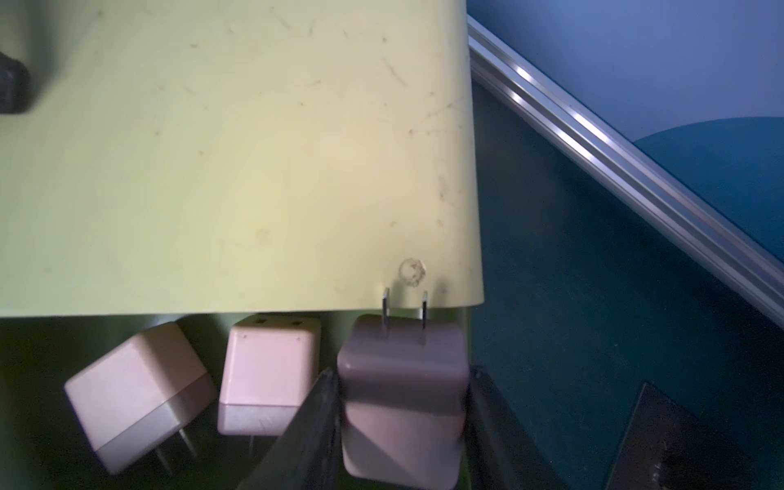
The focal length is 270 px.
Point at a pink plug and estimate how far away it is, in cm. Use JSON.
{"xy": [403, 424], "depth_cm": 8.4}
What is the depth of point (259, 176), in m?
0.10
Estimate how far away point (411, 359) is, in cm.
8.5
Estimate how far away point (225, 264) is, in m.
0.10
